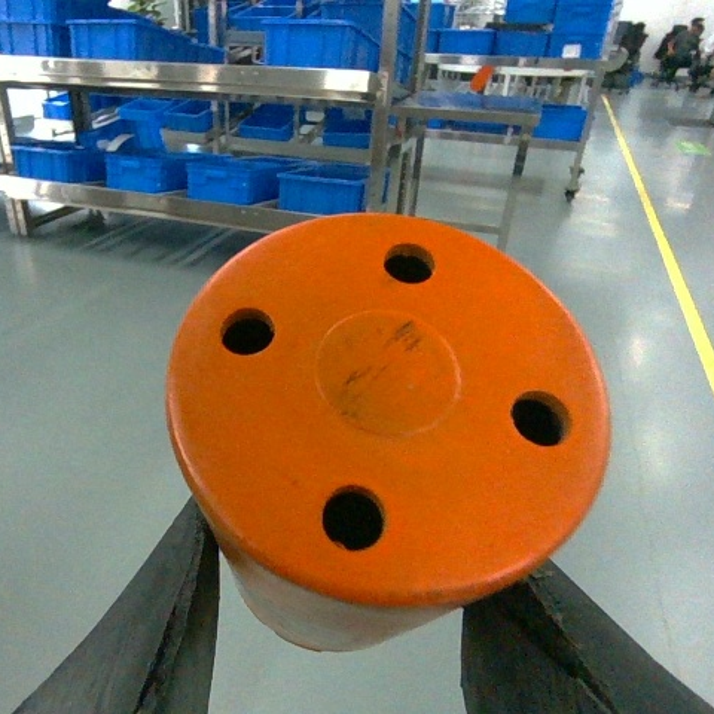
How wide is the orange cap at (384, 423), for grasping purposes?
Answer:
Around 4.8 cm
